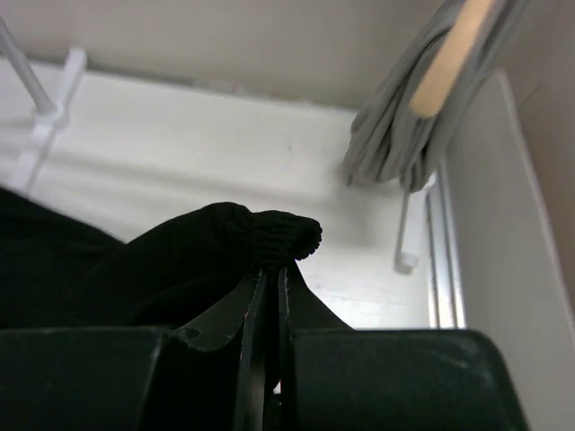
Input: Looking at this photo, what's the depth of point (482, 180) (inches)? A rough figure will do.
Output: Around 24 in.
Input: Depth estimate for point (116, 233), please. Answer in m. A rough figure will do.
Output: Around 0.58 m.
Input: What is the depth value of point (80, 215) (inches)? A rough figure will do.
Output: Around 23 in.
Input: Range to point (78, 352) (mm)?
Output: Around 32 mm.
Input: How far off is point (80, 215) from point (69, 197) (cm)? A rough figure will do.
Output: Around 4 cm.
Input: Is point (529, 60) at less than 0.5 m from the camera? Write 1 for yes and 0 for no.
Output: 0
